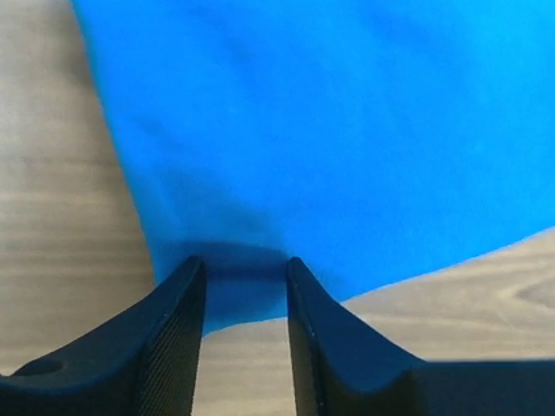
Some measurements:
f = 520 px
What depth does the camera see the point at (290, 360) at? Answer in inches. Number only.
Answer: 7.0
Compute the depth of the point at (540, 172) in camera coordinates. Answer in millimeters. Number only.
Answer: 183
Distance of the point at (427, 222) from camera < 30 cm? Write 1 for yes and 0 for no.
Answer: 1
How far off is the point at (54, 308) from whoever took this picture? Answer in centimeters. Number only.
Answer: 14.4
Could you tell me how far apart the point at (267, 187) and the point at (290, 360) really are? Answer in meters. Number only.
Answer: 0.064
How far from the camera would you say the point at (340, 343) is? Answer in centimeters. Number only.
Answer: 8.6
